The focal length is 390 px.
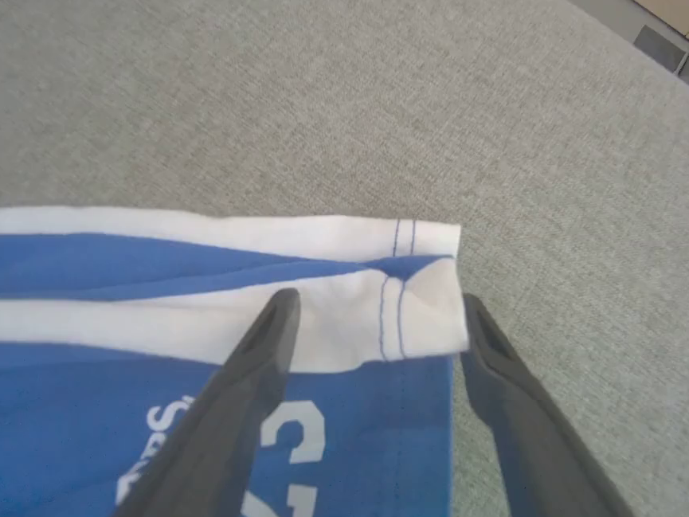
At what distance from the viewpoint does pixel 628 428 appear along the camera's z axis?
0.121 meters

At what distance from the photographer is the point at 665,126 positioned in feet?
0.482

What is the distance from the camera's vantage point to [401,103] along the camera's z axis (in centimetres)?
14.2

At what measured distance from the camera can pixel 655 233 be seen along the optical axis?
13.5 cm

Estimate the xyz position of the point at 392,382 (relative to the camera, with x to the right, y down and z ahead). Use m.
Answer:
(0.014, 0.037, 0.116)

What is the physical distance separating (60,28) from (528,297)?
0.193 m

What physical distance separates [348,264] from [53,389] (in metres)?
0.094

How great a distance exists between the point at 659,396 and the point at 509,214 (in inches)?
3.06

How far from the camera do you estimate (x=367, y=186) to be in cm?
13.5

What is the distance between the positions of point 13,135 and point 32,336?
7.2 cm

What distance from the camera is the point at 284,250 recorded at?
12.8cm

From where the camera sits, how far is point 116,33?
0.475ft

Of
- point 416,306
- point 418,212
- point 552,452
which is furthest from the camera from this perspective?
point 418,212

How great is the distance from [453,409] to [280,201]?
88 mm

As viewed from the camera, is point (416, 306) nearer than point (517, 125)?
Yes

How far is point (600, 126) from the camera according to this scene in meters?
0.144

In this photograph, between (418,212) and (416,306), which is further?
(418,212)

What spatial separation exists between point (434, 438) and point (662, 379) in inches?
3.22

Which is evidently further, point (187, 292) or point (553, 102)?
point (553, 102)

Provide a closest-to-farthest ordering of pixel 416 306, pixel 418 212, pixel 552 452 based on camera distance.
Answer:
pixel 552 452, pixel 416 306, pixel 418 212

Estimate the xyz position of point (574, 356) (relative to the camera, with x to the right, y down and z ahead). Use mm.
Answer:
(76, 32, 125)

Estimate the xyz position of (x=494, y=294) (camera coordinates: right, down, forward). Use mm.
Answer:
(50, 12, 129)

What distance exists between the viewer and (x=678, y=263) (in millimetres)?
133
